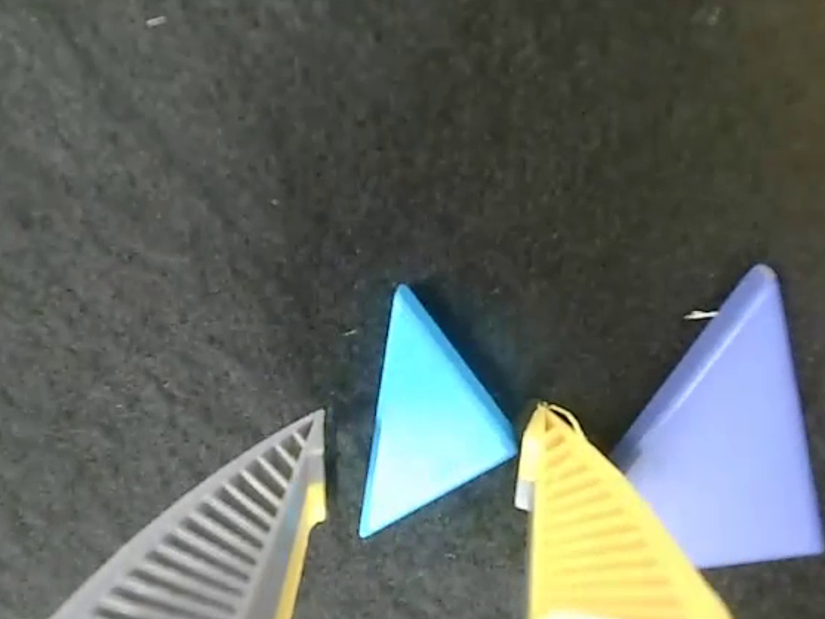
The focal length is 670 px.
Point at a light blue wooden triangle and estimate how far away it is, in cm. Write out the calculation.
Pixel: (427, 413)
Edge pixels: (375, 410), (511, 430)
Apparent size = √((511 − 375)² + (430 − 410)²) = 137 px
Actual size ≈ 2.3 cm
Depth = focal length × actual size / apparent size = 670 × 2.3 / 137 = 11.2 cm
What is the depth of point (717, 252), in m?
0.097
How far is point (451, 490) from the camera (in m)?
0.117
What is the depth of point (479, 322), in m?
0.109
